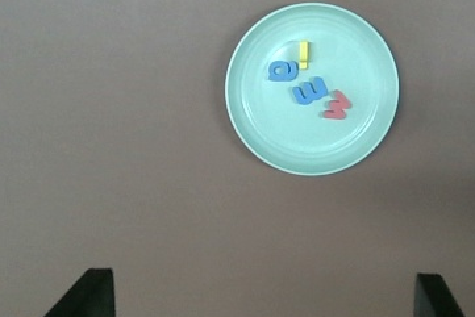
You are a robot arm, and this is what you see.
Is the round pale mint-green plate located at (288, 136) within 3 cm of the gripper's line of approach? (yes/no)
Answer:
yes
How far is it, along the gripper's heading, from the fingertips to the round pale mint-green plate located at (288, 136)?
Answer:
~44.9 cm
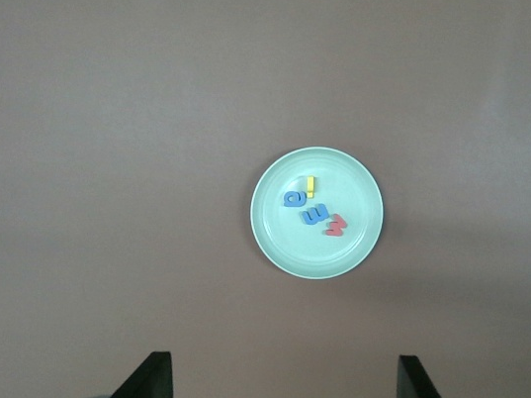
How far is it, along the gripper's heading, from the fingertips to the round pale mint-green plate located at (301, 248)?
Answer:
~44.1 cm
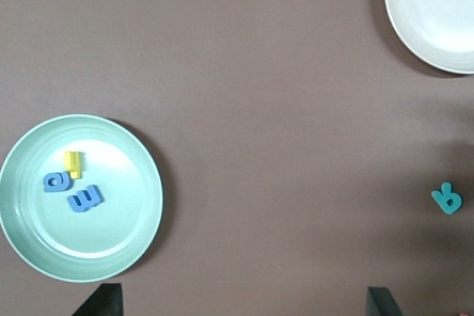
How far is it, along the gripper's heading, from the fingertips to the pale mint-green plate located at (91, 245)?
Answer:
~33.5 cm
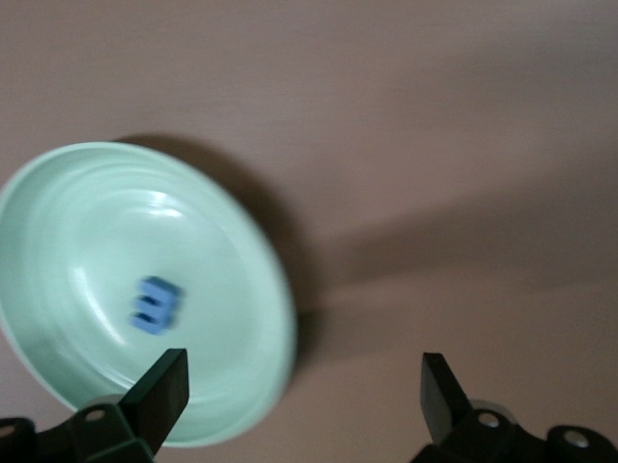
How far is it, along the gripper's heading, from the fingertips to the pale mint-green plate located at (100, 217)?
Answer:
~8.6 cm
